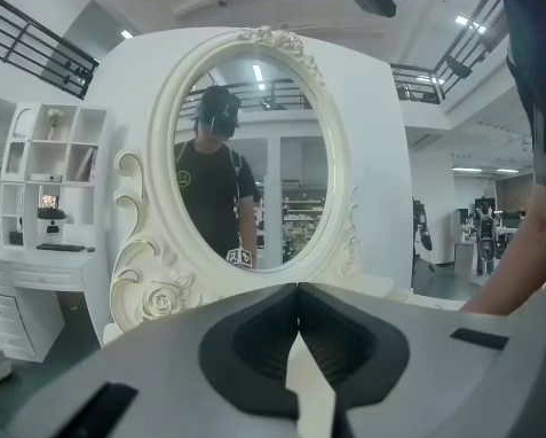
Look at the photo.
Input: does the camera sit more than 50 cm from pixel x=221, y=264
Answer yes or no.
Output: no
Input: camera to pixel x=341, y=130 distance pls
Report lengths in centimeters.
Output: Around 50.7 cm.
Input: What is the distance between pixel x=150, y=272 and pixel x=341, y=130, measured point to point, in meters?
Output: The distance is about 0.630 m.
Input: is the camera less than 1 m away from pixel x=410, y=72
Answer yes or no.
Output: no
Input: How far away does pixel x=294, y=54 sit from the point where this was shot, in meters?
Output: I'd estimate 0.370 m.
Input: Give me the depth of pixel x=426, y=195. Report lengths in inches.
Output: Looks like 115.8 in.
